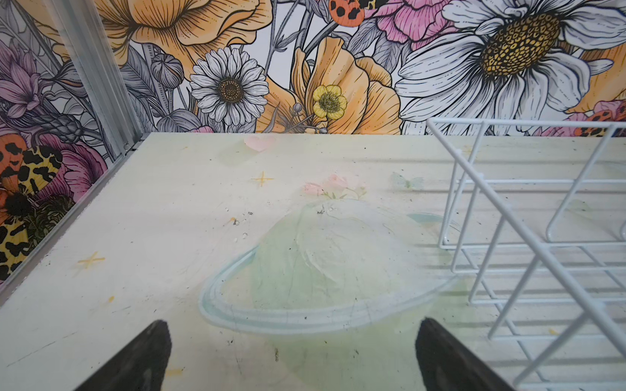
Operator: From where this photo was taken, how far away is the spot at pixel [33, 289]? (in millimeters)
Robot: Around 204 millimeters.
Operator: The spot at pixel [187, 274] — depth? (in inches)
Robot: 8.9 inches from the camera.
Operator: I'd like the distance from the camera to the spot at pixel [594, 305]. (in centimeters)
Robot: The camera is 10.2 centimeters from the spot at pixel [594, 305].
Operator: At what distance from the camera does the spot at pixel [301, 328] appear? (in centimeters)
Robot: The camera is 20.0 centimeters from the spot at pixel [301, 328].
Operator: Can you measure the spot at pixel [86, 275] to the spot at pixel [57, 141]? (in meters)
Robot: 0.210 meters
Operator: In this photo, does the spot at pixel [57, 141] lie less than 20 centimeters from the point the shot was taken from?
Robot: No.
